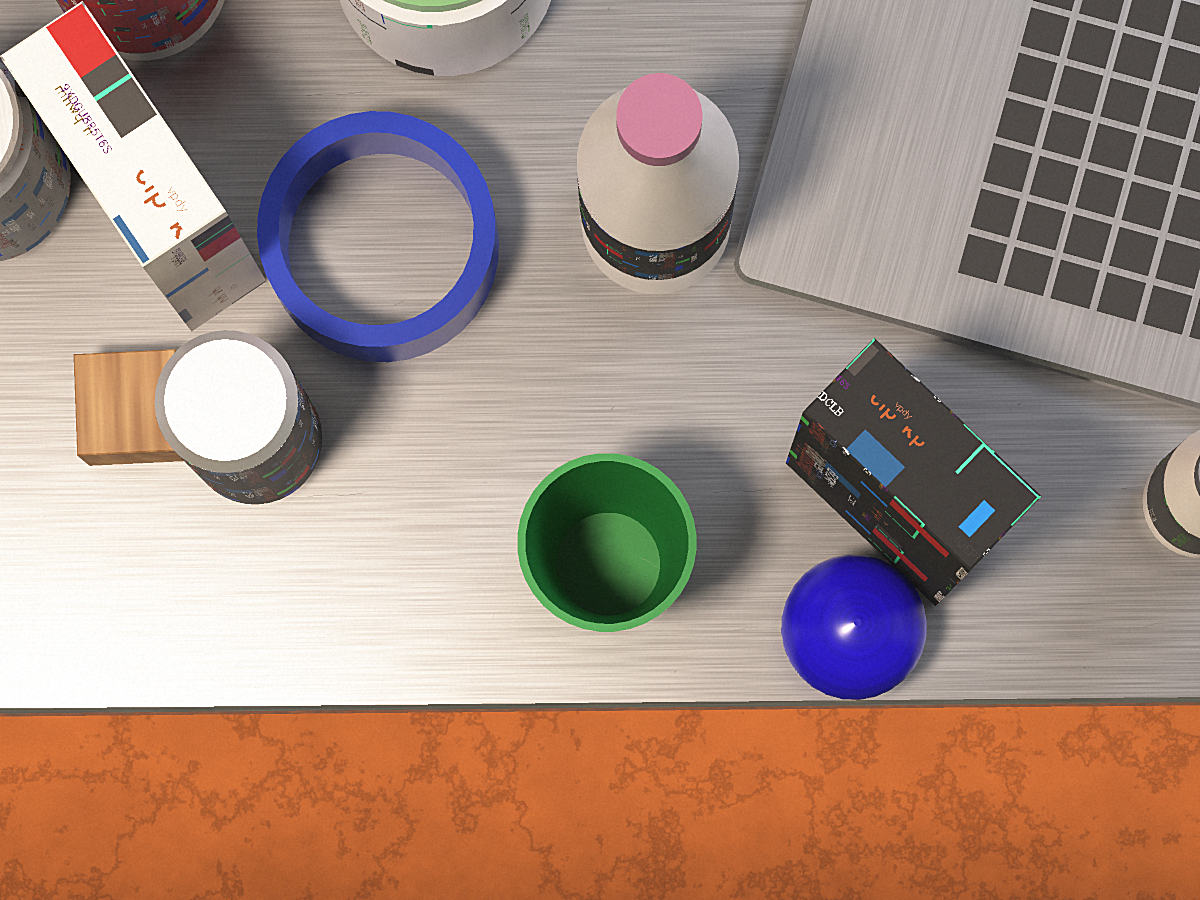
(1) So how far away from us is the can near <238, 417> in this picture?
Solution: Its depth is about 1.61m.
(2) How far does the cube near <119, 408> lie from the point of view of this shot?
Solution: Depth: 1.71m.
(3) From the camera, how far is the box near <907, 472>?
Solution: About 1.56m.
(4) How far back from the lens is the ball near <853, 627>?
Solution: Around 1.68m.
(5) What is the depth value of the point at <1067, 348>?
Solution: I'd say 1.73m.
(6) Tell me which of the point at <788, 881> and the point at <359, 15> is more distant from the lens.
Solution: My answer is the point at <788, 881>.
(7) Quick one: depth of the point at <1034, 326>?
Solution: The point at <1034, 326> sits about 1.73m away.
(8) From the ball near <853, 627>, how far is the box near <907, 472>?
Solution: Straight line: 0.13m.
